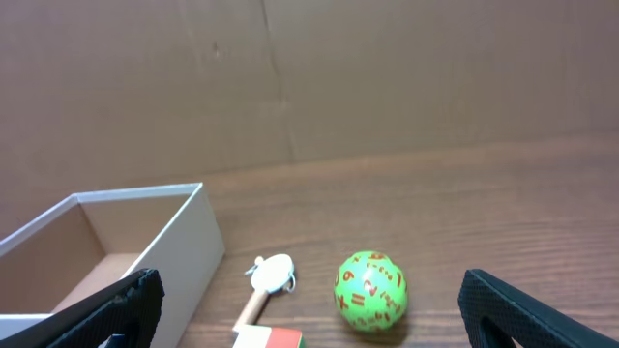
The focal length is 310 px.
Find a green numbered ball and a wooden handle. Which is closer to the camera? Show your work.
Green numbered ball: at (370, 281), depth ~ 25.5 cm
Wooden handle: at (254, 304), depth ~ 31.3 cm
Comparison: 25.5 < 31.3
Closer: green numbered ball
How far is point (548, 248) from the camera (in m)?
0.335
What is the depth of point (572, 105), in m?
0.557
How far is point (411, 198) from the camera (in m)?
0.463
